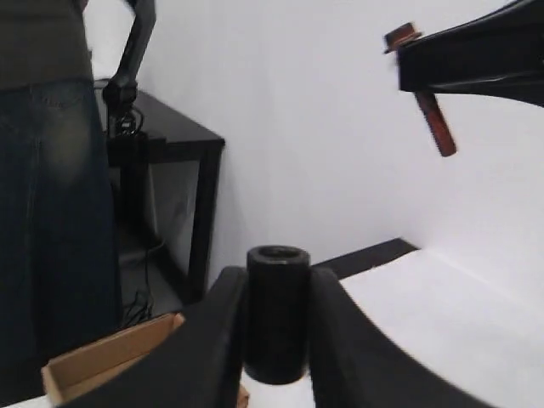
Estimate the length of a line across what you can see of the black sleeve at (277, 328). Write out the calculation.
Physical span ≈ 3.6 cm
Endpoints: (276, 384), (279, 246)
Span in pixels = √((279 − 276)² + (384 − 246)²) = 138 px
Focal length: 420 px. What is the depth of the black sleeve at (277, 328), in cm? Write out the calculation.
Distance = focal length × physical span / span in pixels = 420 × 3.6 / 138 = 11.0 cm
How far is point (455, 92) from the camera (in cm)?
21.3
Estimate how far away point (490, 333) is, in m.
0.639
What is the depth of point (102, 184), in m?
1.046
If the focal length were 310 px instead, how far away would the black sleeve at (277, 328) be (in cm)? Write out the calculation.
Distance = focal length × physical span / span in pixels = 310 × 3.6 / 138 = 8.1 cm
